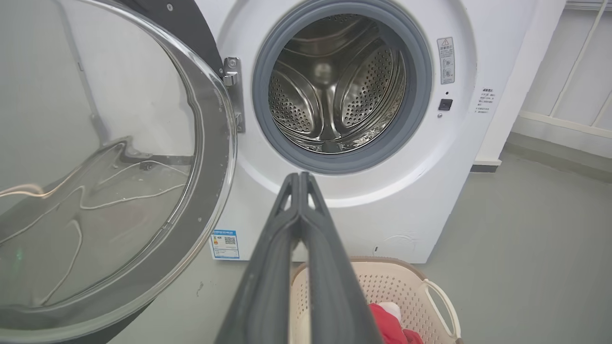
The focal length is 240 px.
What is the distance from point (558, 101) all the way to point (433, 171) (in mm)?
1528

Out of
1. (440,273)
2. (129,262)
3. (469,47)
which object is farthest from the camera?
(440,273)

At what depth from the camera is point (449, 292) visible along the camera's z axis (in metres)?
0.620

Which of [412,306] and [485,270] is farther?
[485,270]

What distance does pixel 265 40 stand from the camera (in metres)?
0.406

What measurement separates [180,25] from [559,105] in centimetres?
198.4

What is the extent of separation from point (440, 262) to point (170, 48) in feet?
2.742

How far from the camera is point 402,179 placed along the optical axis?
533mm

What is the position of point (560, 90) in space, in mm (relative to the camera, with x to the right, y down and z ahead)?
(1506, -447, 1299)

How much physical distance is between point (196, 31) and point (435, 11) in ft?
1.226

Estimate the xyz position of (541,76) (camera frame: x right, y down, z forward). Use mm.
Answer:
(1403, -530, 1314)

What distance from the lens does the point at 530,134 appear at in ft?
4.655

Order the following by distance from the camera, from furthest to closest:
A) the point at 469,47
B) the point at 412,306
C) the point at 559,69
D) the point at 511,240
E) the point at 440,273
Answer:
the point at 559,69
the point at 511,240
the point at 440,273
the point at 412,306
the point at 469,47

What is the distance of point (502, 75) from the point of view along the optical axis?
0.409m

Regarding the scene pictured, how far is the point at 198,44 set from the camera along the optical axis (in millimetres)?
315

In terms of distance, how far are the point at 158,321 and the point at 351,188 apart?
544mm

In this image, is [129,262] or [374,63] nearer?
[129,262]

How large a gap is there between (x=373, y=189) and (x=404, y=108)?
191mm

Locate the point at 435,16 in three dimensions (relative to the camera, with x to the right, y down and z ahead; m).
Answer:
(0.217, -0.248, 0.381)

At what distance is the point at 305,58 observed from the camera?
0.744m

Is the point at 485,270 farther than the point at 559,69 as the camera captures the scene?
No

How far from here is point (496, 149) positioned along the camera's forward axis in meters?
1.145

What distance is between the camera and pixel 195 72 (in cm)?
26.0
